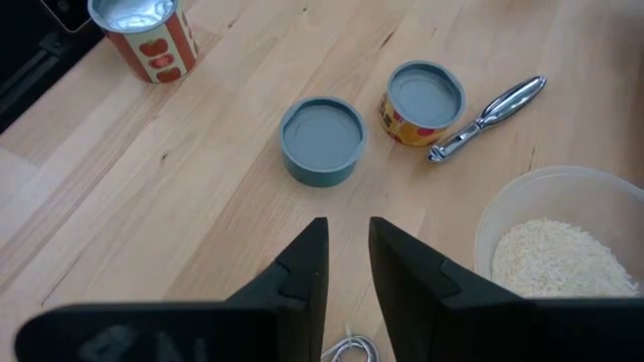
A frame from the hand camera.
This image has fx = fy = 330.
For the can at x=424, y=99, what's the left/right correction for the gripper?
Answer:
2.9 inches right
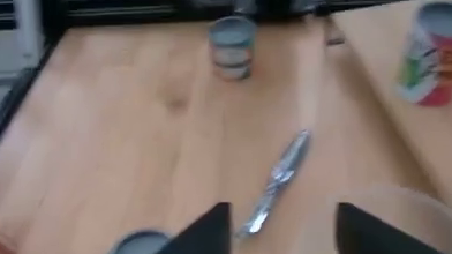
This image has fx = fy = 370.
For the blue-topped can at x=233, y=29, what's the left/right correction for the gripper?
Answer:
1.3 inches left
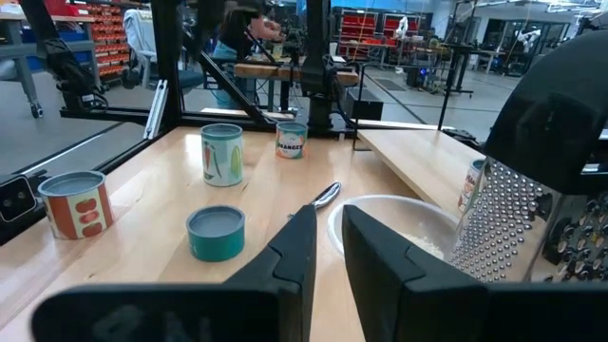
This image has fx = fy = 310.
For the teal can at x=222, y=134, what's the left/right correction for the gripper?
Answer:
5.6 inches left
